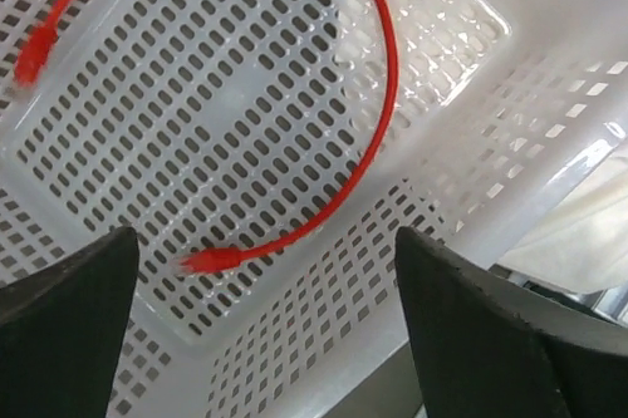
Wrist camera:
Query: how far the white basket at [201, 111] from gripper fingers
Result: 16.1cm.
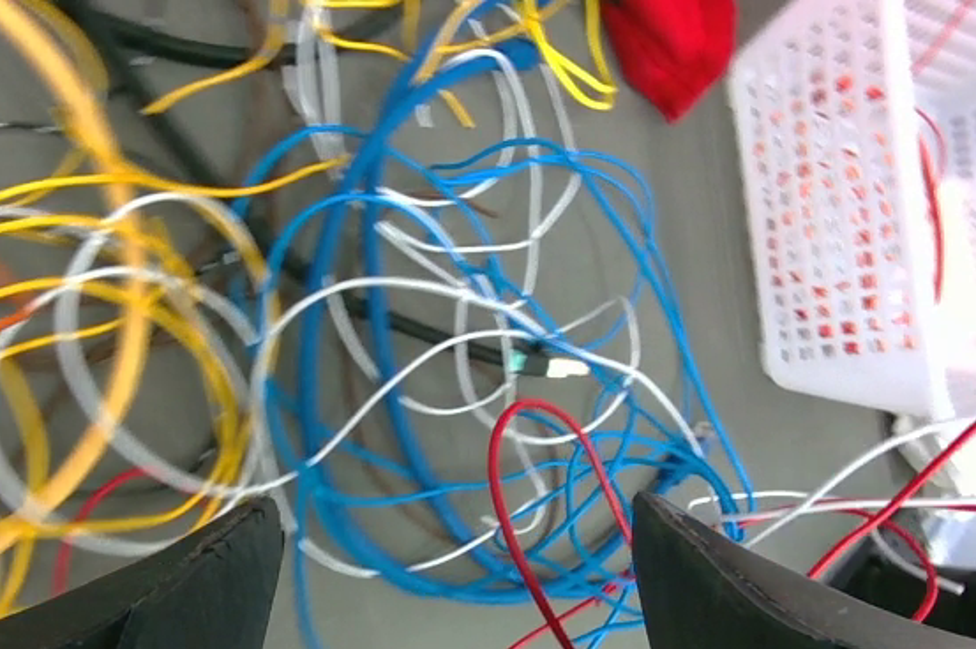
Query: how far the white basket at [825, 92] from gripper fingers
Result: 31.4cm.
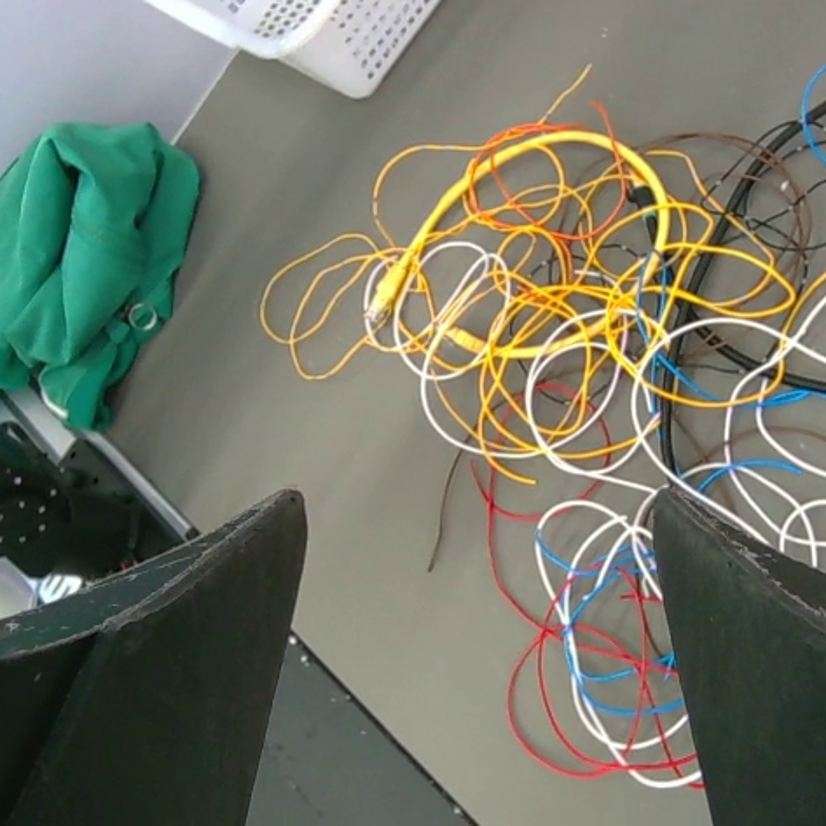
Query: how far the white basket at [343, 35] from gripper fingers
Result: 44.9cm.
